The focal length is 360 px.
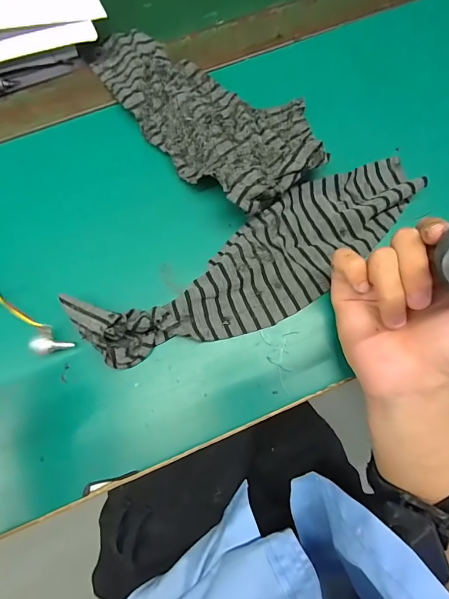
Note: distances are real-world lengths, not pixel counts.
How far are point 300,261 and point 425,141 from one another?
0.678 metres

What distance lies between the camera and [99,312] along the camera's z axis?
0.254 metres

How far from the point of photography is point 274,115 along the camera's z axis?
1.050 ft

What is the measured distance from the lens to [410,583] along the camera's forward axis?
212mm

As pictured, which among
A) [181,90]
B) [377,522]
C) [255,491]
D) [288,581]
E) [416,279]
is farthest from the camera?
[255,491]

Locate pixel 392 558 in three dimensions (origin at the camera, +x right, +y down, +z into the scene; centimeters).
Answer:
(10.6, 16.3, 22.5)

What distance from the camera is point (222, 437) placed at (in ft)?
0.868

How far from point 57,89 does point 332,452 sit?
489mm

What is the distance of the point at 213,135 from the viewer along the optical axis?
12.02 inches

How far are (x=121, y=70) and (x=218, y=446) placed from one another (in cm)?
37.8

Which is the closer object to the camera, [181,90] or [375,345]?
[375,345]

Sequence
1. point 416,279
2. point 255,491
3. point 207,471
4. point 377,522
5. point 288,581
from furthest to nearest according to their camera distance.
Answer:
point 255,491
point 207,471
point 288,581
point 377,522
point 416,279

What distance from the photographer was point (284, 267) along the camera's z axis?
28.1cm

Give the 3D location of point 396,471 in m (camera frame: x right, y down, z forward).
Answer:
(0.130, 0.130, 0.270)

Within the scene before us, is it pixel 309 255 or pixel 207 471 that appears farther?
pixel 207 471

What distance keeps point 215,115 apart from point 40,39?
0.164 m

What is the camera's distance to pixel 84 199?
32.0 centimetres

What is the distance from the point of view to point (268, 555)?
0.298 metres

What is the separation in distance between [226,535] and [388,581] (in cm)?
15.8

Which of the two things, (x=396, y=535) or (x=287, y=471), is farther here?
(x=287, y=471)

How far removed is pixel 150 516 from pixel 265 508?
12.5 cm

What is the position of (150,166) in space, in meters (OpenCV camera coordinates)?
(-0.065, -0.118, 0.316)

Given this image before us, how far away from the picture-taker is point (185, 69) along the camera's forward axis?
32.1 cm
